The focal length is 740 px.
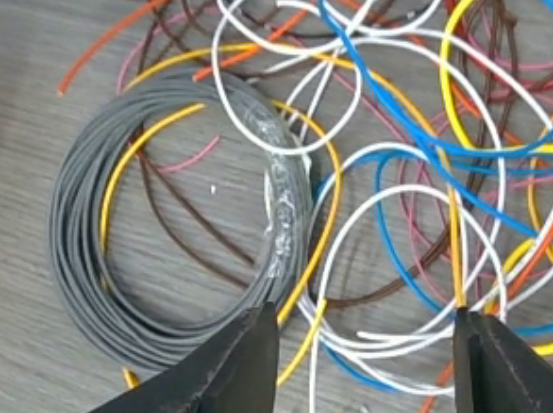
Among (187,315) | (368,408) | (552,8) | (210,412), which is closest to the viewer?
(210,412)

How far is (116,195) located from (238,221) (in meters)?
0.058

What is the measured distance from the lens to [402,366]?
26.0cm

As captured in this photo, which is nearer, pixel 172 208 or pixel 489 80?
pixel 489 80

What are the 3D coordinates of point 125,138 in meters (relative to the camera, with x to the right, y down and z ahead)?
(-0.060, -0.027, 0.314)

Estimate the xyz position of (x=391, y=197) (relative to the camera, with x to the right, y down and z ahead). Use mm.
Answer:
(42, -3, 266)

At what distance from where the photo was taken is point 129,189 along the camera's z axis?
1.041 feet

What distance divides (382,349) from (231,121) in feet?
0.354

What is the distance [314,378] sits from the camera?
0.251 m

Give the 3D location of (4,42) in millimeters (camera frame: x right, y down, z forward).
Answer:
(-120, -73, 354)

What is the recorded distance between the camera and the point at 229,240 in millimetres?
295

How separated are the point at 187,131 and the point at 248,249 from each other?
5.5 centimetres

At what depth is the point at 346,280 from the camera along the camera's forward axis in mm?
271

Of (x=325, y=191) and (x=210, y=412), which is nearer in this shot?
(x=210, y=412)

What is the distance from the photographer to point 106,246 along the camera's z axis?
32.0 centimetres

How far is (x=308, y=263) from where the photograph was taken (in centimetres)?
25.7

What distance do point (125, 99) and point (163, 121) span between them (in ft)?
0.058

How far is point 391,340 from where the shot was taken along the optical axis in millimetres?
238

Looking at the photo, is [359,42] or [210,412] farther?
[359,42]

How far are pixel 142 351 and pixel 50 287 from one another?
0.061 metres

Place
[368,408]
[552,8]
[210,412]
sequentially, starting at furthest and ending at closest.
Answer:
[368,408] > [552,8] > [210,412]

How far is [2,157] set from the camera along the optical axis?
349 millimetres

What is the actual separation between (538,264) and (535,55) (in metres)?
0.072
